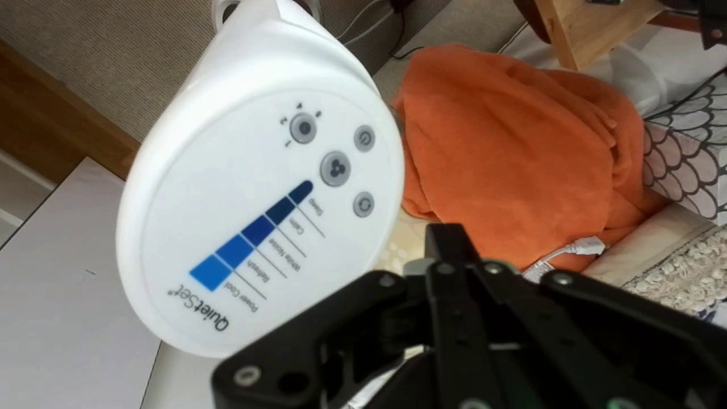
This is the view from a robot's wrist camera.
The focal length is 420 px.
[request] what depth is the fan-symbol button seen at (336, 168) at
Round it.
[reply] 19 centimeters
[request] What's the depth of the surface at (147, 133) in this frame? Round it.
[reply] 107 centimeters
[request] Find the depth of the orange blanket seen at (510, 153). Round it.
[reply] 52 centimeters
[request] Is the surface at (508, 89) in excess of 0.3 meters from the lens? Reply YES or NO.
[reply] YES
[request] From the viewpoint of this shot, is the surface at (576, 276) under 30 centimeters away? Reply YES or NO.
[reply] YES
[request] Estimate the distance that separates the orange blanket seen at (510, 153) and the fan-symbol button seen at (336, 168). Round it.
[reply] 39 centimeters
